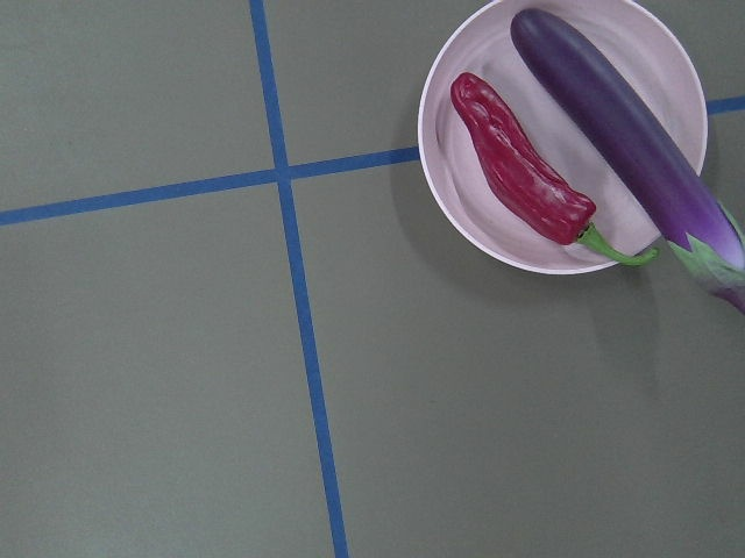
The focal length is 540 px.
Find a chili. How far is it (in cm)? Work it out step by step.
Position in the image: (518, 162)
Endpoints: (452, 99), (612, 260)
Span in the image = √((612 - 452)² + (260 - 99)²) = 227 px
Physical span ≈ 15.5 cm
Distance = focal length × physical span / span in the image = 540 × 15.5 / 227 = 36.9 cm
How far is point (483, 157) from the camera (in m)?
0.37
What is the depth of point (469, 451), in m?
0.40
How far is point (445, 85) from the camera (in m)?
0.38
